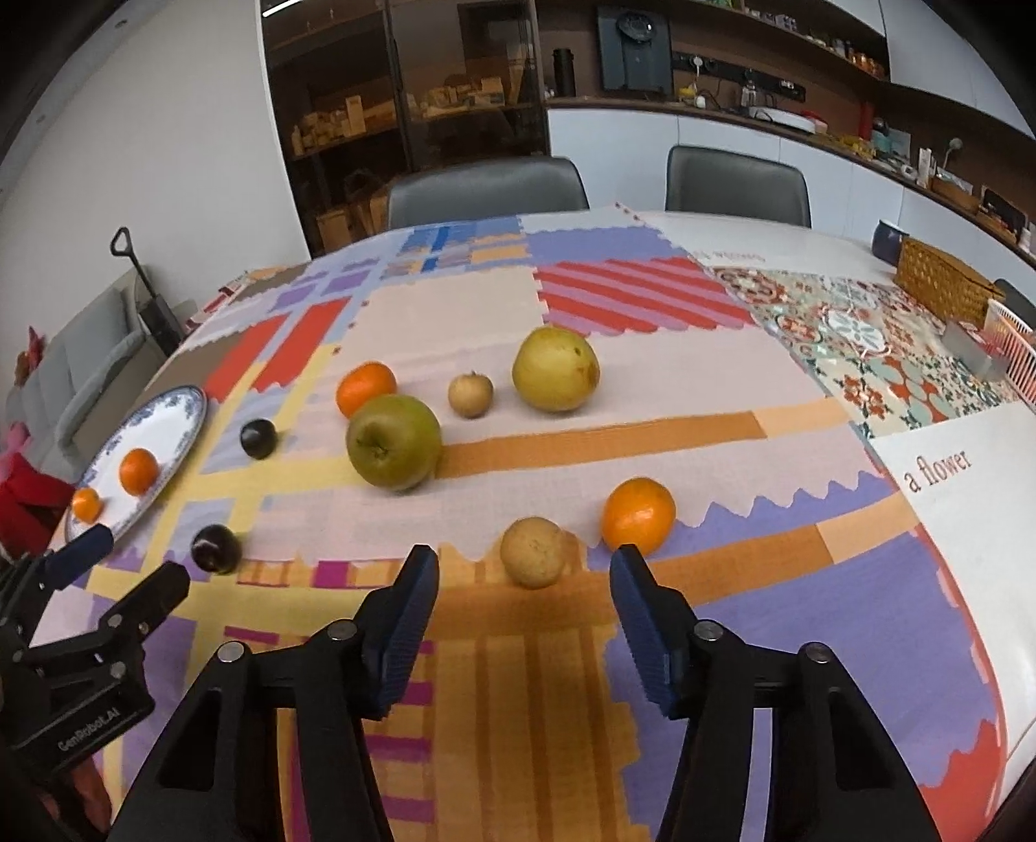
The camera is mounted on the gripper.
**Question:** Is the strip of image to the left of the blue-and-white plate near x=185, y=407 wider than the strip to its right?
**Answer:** no

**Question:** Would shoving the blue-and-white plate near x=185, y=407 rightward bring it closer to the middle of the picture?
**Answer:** yes

